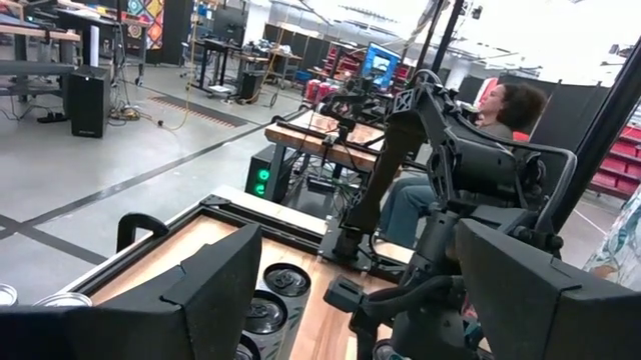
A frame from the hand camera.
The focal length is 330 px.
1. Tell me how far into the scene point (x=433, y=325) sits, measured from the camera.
That's 0.26 meters.
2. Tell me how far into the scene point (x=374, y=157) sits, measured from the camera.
That's 1.78 meters.
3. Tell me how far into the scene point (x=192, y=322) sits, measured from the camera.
That's 0.06 meters.
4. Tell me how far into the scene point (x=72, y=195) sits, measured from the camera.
That's 2.26 meters.
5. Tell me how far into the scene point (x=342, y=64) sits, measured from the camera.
That's 3.93 meters.
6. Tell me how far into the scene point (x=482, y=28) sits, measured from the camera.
That's 4.54 meters.
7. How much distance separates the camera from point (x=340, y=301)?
I'd say 0.32 meters.
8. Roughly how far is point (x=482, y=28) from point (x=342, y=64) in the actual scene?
approx 2.23 meters
